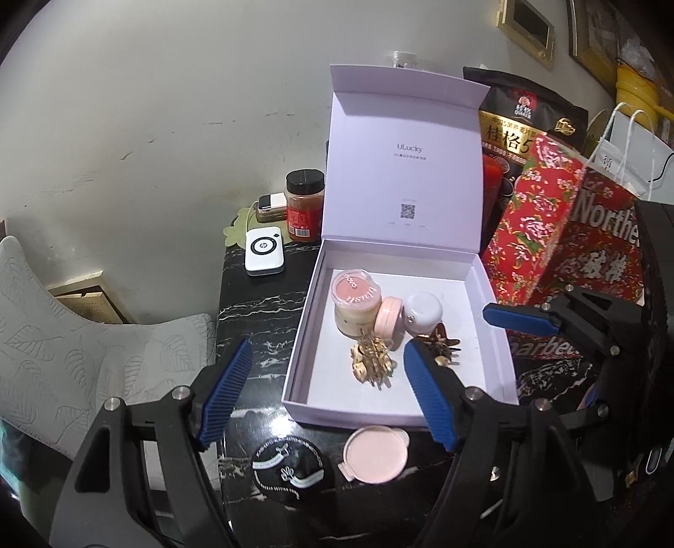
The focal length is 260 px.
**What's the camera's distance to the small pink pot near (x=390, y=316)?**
~0.263 m

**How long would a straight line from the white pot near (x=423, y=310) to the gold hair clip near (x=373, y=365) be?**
~0.086 m

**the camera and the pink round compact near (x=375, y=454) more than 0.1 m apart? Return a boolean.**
True

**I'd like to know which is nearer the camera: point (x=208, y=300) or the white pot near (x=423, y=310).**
The white pot near (x=423, y=310)

